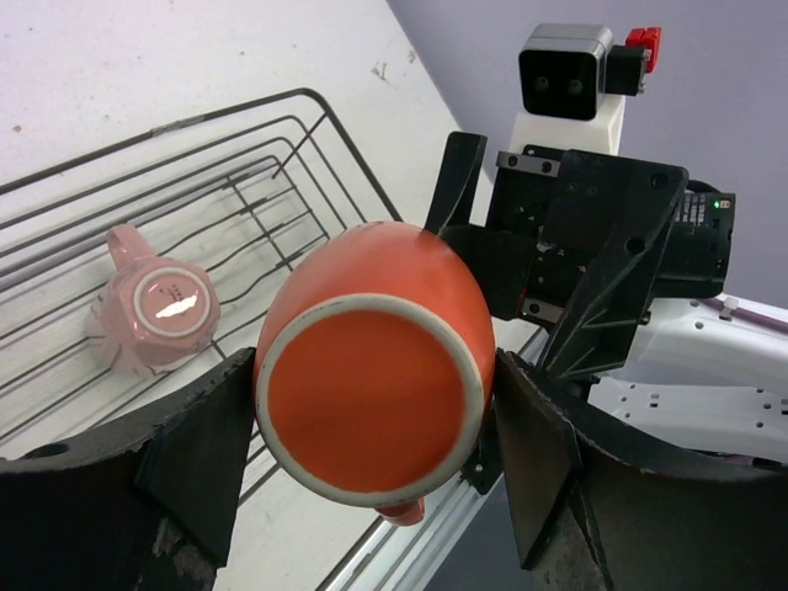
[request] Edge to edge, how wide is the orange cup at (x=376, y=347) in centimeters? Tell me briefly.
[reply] The orange cup at (x=376, y=347): about 6.2 centimeters.
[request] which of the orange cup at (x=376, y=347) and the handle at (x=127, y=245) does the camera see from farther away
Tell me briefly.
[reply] the handle
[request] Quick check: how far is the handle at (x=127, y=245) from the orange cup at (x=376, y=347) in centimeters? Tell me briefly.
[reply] Just about 30.5 centimeters.
